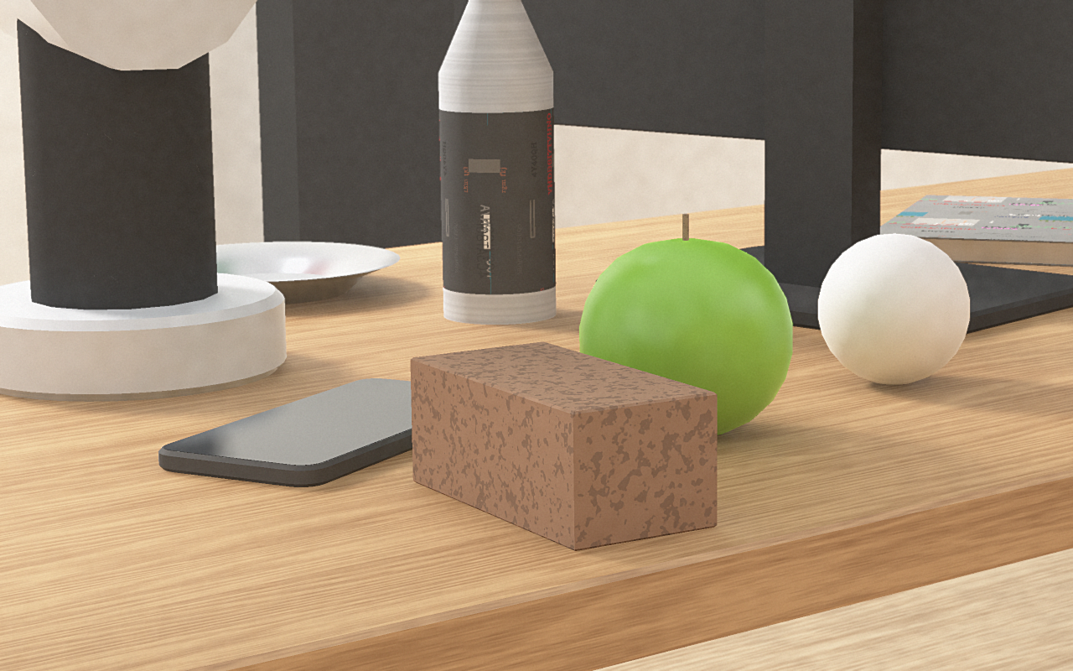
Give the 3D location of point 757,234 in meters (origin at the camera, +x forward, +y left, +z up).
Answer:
(1.508, -0.136, 0.062)

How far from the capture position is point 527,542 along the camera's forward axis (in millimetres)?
807

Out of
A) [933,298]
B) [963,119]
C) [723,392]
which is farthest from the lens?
[963,119]

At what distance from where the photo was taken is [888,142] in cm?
123.5

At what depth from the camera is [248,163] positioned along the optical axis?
3802mm

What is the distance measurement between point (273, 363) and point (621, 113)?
343mm

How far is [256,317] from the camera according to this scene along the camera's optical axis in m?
1.07

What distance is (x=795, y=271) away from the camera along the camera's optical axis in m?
1.25

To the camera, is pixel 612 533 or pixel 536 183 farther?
pixel 536 183

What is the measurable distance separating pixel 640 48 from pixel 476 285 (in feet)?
0.67

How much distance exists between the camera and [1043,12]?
1164 mm

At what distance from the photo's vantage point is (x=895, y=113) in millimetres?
1230

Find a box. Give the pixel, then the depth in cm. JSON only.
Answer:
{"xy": [565, 443], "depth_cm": 79.2}

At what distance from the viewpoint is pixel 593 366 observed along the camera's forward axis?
0.86 meters

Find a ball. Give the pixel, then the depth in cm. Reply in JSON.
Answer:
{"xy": [894, 309], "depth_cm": 101.7}

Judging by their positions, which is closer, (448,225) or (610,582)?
(610,582)

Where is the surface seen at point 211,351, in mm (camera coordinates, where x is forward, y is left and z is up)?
(1049, 139, -7)

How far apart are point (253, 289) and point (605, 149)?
3.09m

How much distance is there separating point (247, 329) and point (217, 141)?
2.75 meters
